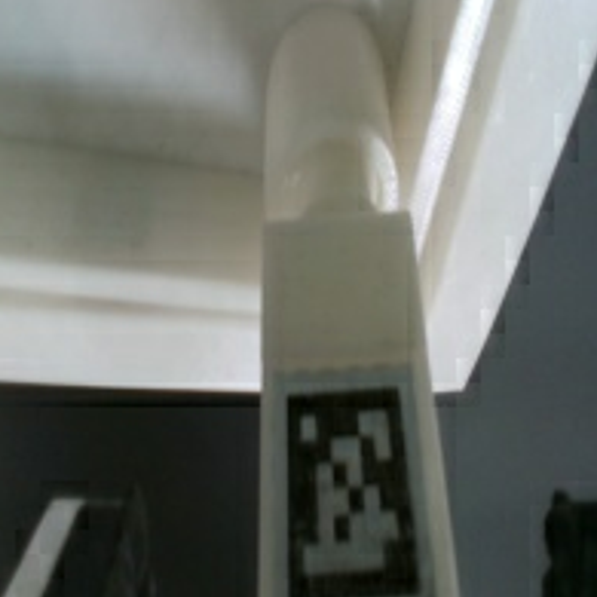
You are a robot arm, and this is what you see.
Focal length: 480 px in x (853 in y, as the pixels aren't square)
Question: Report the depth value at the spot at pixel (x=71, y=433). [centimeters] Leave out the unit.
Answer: 20.8

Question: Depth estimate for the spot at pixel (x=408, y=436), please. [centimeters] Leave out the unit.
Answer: 8.4

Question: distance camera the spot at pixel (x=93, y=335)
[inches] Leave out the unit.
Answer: 5.5

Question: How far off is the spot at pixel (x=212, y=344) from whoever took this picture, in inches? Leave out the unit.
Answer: 5.6

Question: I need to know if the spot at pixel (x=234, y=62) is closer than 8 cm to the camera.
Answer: no

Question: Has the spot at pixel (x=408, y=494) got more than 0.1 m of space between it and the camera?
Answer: no

